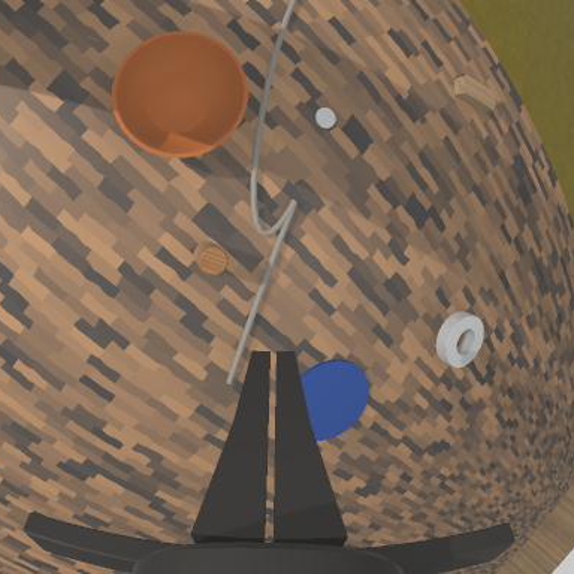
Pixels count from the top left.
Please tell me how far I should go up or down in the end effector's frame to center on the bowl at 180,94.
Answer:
8.8 cm up
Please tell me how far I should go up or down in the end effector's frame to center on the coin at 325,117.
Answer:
6.7 cm up
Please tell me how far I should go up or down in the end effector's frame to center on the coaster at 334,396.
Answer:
18.9 cm down
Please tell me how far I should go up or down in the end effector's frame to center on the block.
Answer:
10.8 cm up
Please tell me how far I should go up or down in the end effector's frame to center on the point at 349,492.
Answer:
34.2 cm down
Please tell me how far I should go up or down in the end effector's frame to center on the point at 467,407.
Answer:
27.8 cm down
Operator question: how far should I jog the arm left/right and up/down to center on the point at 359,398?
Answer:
8.9 cm to the right, 20.0 cm down
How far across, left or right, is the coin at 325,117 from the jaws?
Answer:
4.2 cm to the right
